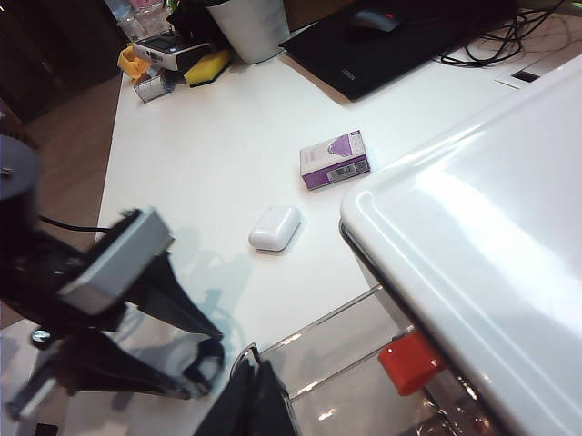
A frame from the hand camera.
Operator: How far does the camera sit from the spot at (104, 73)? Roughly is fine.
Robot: Approx. 449cm
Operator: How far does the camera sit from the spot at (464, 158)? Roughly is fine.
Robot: Approx. 17cm
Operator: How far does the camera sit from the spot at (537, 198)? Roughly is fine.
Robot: Approx. 14cm
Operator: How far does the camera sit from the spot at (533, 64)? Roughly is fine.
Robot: Approx. 49cm
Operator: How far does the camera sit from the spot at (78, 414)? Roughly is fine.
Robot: Approx. 36cm
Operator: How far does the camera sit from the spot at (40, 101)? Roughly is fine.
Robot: Approx. 458cm
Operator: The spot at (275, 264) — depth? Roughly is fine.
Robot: Approx. 41cm
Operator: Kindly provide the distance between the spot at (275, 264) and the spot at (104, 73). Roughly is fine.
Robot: Approx. 484cm
